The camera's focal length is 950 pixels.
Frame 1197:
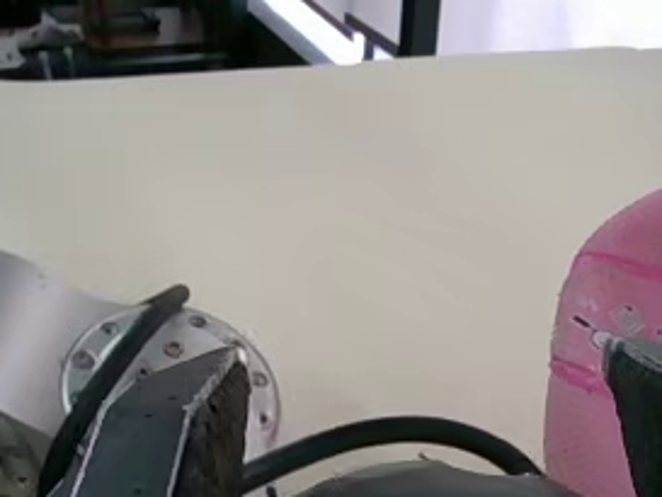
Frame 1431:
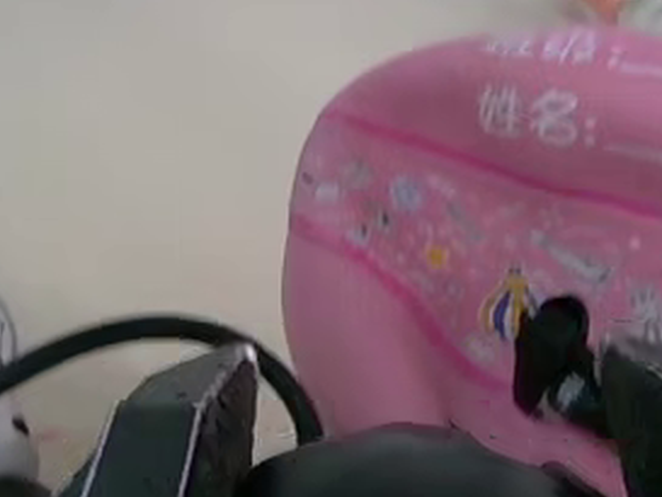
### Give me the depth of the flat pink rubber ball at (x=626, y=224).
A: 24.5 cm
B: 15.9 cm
A

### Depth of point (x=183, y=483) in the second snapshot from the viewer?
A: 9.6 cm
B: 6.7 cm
B

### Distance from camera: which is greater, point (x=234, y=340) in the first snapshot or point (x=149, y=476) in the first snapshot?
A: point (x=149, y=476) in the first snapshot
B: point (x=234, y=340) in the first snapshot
B

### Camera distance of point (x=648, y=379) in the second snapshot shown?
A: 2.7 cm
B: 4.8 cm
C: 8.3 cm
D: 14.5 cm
C

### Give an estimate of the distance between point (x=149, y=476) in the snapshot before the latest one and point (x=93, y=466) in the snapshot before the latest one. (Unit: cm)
0.5 cm

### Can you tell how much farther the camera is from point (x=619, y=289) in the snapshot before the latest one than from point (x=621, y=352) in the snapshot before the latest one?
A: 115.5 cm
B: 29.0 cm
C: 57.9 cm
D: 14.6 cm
D

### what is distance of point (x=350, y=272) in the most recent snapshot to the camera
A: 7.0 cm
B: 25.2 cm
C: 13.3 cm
B

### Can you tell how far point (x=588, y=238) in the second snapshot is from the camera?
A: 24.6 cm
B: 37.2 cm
A

